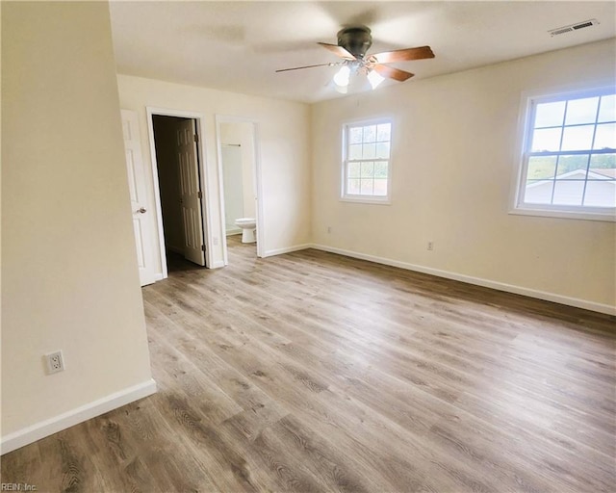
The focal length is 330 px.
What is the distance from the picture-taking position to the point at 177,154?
5.06 metres

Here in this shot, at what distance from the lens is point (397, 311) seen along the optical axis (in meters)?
3.33

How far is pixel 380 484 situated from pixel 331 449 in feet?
0.94

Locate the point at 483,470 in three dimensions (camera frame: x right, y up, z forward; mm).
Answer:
(827, -1053, 1553)

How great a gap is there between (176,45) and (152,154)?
1540mm

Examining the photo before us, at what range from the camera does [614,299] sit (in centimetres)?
318

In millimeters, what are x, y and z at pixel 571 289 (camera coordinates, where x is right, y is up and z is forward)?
(2720, -443, 3408)

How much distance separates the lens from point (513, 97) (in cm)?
350

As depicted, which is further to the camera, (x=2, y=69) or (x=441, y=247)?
(x=441, y=247)

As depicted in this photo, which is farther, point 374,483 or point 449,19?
point 449,19

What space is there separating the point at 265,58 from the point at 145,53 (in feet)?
3.66

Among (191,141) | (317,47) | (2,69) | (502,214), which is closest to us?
(2,69)

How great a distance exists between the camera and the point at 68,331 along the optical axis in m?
1.77

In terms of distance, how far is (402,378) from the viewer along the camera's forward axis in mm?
2246

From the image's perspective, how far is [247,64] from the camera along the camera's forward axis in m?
3.43

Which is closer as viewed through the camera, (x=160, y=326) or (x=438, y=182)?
(x=160, y=326)

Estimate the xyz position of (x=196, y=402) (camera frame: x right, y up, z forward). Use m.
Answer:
(-0.69, -0.96, 2.03)

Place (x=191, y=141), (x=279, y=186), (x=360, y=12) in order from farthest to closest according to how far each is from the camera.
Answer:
1. (x=279, y=186)
2. (x=191, y=141)
3. (x=360, y=12)

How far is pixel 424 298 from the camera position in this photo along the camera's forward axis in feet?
12.0

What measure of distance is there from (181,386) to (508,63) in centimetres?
430

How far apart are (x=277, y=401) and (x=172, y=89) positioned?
3918 millimetres

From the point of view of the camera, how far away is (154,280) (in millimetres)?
4277

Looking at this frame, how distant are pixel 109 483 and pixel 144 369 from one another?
67 centimetres
